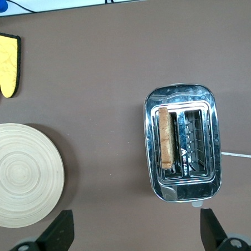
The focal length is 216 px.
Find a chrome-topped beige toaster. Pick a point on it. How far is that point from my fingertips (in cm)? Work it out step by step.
Where the fingertips would meet: at (137, 212), depth ≈ 16.4 cm
Chrome-topped beige toaster: at (182, 146), depth ≈ 44.6 cm
Forward = object depth - fingertip depth = 44.6 - 16.4 = 28.2 cm
Right of the fingertips ≈ 7.4 cm
Down from the fingertips ≈ -3.6 cm
Total distance = sqrt(forward^2 + right^2 + down^2) = sqrt(28.2^2 + 7.4^2 + (-3.6)^2) = 29.4 cm
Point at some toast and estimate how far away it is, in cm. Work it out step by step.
Location: (165, 137)
Edge pixels: (164, 107), (168, 168)
Size in pixels = sqrt((168 - 164)^2 + (168 - 107)^2) = 61 px
Real size ≈ 11.5 cm
Distance from the camera = focal length * real size / size in pixels = 216 * 11.5 / 61 = 40.7 cm
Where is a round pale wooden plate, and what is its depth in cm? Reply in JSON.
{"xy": [14, 173], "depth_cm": 63.5}
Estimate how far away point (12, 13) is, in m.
0.64
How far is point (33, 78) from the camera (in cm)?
63.8
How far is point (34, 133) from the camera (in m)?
0.61
